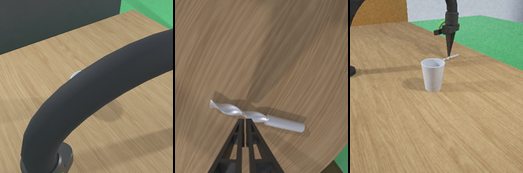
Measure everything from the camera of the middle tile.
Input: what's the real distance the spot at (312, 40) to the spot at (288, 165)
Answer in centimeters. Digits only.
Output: 18.4
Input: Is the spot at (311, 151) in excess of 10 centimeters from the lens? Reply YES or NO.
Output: YES
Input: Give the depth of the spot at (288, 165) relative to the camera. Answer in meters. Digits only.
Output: 0.155
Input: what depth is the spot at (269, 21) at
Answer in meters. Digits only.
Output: 0.107
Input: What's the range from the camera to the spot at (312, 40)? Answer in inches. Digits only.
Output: 4.6
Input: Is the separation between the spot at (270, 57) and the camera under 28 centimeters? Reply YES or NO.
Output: YES
